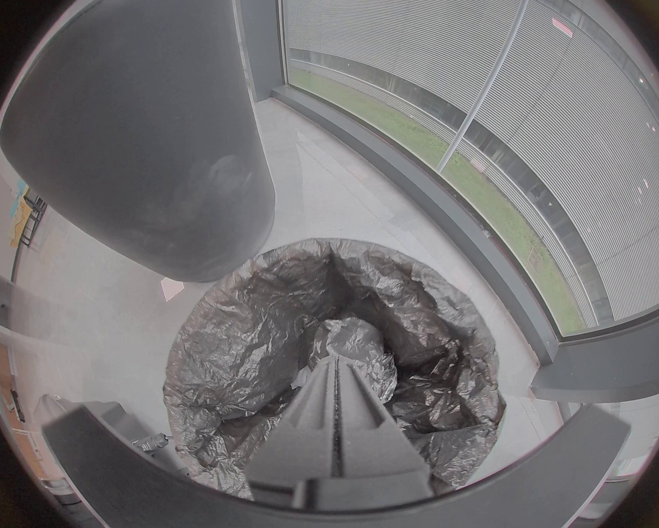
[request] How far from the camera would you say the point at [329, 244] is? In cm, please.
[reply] 12.3cm
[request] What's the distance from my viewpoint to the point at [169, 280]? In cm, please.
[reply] 33.9cm
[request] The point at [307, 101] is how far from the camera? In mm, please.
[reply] 555mm
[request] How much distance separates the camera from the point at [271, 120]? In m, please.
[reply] 0.566m
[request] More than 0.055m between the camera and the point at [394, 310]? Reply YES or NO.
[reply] YES
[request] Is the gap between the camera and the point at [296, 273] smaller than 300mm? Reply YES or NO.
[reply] YES
